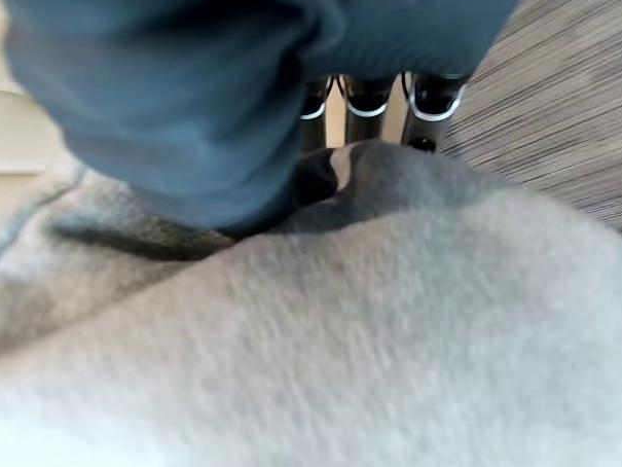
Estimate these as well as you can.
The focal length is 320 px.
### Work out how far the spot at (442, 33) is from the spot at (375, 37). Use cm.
1.4cm

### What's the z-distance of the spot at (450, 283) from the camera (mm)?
83mm

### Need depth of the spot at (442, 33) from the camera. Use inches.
2.7in

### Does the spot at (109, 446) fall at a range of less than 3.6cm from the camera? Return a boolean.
false

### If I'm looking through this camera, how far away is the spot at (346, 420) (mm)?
65mm

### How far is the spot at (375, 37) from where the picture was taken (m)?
0.065m

